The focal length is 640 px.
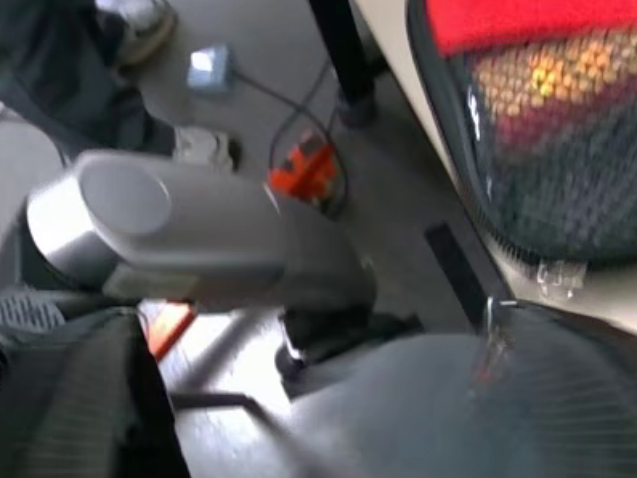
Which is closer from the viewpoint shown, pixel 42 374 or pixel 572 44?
pixel 42 374

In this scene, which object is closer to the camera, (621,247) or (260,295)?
(621,247)

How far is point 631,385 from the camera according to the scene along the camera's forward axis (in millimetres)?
76

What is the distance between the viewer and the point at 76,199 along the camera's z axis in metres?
0.342

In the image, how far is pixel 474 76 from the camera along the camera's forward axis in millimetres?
200

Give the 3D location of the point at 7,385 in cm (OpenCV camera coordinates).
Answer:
(-3.7, 1.8, 7.2)

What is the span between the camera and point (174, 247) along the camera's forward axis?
37.4cm

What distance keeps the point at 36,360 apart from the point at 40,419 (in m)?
0.013

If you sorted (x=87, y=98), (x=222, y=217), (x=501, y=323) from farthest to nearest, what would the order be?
1. (x=87, y=98)
2. (x=222, y=217)
3. (x=501, y=323)

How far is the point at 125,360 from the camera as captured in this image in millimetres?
102

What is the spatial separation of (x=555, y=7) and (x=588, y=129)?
1.56 inches

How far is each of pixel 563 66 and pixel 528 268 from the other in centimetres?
6.0

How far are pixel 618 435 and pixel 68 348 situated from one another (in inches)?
2.70

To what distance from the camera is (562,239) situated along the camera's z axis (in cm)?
19.1

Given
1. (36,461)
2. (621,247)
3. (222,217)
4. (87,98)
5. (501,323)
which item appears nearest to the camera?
(36,461)

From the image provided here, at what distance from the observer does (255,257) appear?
44.1 cm

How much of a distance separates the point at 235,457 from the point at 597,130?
0.822m

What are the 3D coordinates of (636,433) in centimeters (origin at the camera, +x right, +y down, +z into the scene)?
(3.5, 2.2, 7.4)

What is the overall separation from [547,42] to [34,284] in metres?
0.281

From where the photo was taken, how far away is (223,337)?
95.1 cm

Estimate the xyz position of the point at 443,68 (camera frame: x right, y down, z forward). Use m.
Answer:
(0.039, -0.053, 0.206)

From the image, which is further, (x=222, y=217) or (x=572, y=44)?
(x=222, y=217)

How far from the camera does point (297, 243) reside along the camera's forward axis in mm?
490
